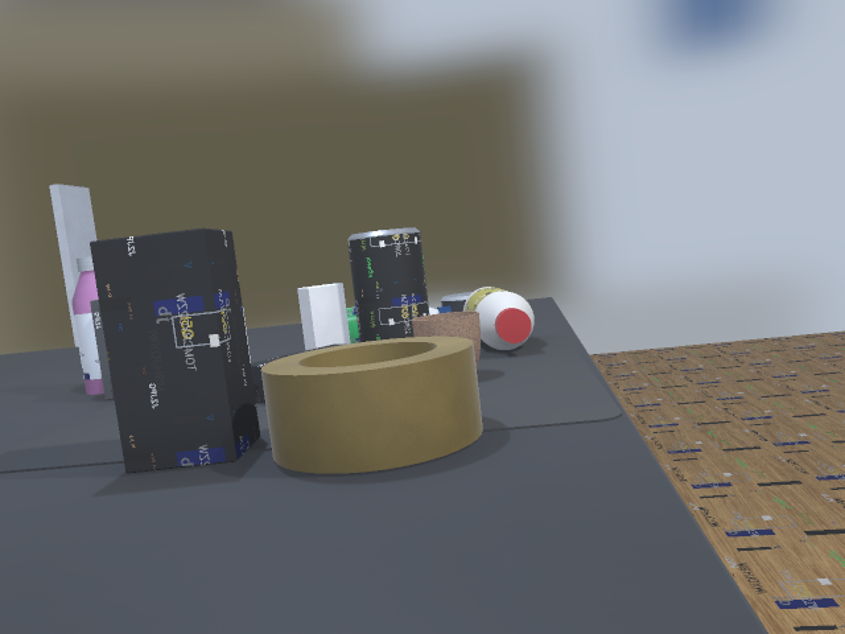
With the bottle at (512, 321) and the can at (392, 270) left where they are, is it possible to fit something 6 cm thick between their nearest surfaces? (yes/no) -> No
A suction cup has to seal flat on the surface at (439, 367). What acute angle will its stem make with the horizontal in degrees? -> 0
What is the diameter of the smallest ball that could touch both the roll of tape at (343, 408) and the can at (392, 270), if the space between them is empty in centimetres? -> 17
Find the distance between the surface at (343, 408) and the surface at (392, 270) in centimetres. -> 29
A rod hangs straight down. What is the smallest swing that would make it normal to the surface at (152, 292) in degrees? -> 90
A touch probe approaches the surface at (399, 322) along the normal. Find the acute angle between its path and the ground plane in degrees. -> 0
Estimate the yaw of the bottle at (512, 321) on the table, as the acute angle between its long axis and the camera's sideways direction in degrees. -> 87
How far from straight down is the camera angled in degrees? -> 85
